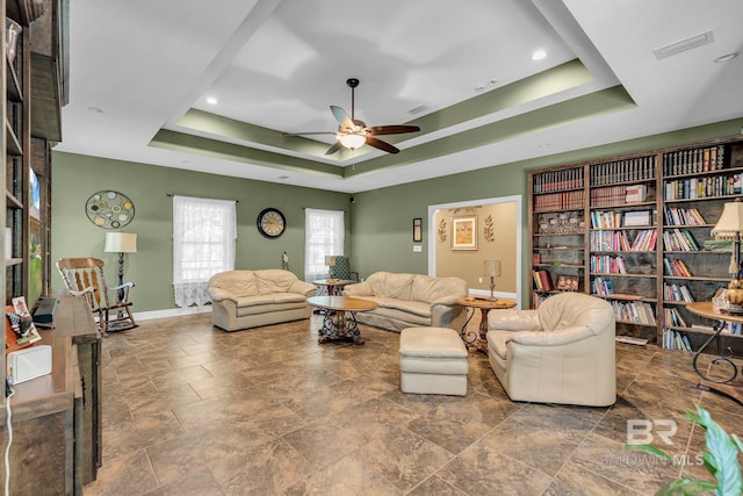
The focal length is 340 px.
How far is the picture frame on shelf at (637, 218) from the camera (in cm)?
440.6
